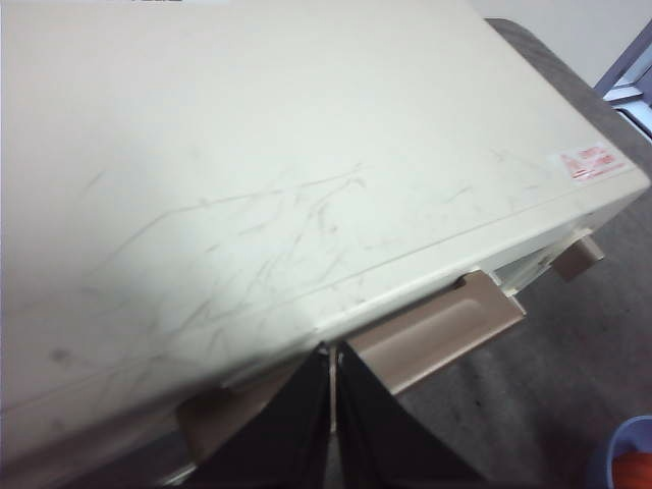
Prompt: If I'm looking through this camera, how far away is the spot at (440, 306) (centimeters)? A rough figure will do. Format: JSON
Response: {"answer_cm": 18}

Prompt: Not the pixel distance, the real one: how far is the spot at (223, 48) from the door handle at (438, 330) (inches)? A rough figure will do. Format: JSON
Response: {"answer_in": 6}

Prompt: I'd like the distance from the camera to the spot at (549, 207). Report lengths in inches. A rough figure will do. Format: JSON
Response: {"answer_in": 9}

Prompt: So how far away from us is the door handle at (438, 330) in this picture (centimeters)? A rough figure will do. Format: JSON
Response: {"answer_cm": 17}

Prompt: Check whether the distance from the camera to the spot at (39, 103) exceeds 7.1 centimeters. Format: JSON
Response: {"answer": true}

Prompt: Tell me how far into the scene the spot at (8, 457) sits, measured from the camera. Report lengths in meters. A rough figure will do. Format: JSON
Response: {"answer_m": 0.11}

